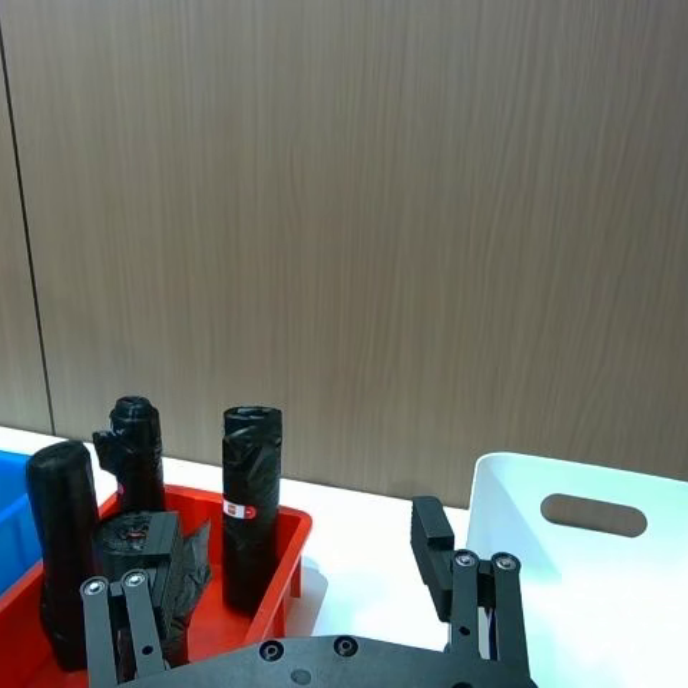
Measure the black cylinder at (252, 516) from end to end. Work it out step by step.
True size ≈ 16.4 cm
Edge pixels: (252, 407), (252, 612)
Size in pixels = 612 - 407 = 205 px
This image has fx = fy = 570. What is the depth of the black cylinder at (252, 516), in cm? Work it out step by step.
Distance from the camera = focal length * true size / size in pixels = 570 * 16.4 / 205 = 45.6 cm
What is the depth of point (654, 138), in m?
0.45
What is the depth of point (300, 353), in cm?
60.5
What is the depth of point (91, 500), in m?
0.38
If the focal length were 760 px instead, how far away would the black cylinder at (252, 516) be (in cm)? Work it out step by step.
Distance from the camera = focal length * true size / size in pixels = 760 * 16.4 / 205 = 60.8 cm
